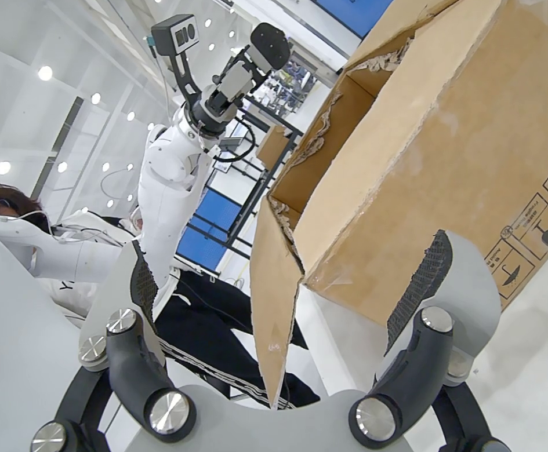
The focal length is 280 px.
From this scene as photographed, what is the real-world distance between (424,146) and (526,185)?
0.09 meters

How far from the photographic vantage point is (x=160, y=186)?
1.647 feet

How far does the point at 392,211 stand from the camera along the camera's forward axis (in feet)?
0.58

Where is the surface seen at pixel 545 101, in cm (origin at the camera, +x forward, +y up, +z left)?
(16.3, 8.2, -17.7)

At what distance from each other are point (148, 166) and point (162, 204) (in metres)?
0.07

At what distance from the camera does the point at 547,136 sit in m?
0.17

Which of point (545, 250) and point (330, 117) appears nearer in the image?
point (545, 250)

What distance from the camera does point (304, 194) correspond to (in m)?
0.48

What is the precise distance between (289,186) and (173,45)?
0.25 meters

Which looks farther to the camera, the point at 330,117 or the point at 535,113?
the point at 330,117

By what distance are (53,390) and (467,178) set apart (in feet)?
1.66

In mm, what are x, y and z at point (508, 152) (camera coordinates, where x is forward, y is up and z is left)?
(173, 49, -156)

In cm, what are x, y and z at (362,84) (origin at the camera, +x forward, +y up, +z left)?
(41.7, 21.8, -13.1)

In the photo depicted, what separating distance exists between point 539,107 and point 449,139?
0.218 ft

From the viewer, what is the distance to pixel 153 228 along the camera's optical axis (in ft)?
1.81

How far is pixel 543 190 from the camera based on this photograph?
182mm

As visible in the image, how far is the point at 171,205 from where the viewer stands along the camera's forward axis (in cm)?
52.3

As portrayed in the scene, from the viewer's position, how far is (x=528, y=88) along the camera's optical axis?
0.16 metres

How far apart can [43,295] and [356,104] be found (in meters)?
0.56

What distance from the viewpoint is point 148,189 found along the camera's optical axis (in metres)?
0.51
